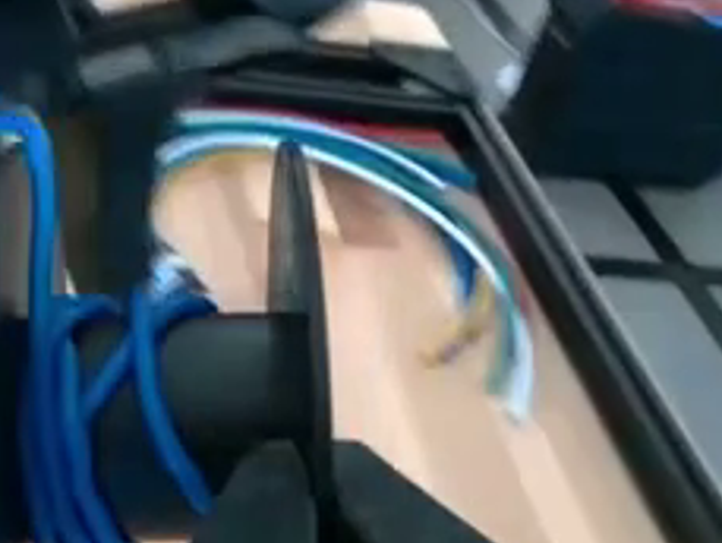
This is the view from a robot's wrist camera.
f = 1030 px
(1) Give me the depth of the spool @ (x=140, y=446). Use a full sentence.
Solution: From where the picture was taken, the spool @ (x=140, y=446) is about 12.2 centimeters away.
(2) Which of pixel (x=512, y=105) and pixel (x=146, y=105) is at the greater distance from the camera? Use a full sentence.
Solution: Given pixel (x=512, y=105) and pixel (x=146, y=105), the farther one from the lens is pixel (x=512, y=105).
(3) Pixel (x=682, y=478) — depth? Use a full sentence.
Solution: Looking through the camera, pixel (x=682, y=478) is about 43.7 centimeters away.
(4) How far off is pixel (x=86, y=355) from whoever took this picture? Use a full sentence.
Solution: Pixel (x=86, y=355) sits 12.8 centimeters from the camera.
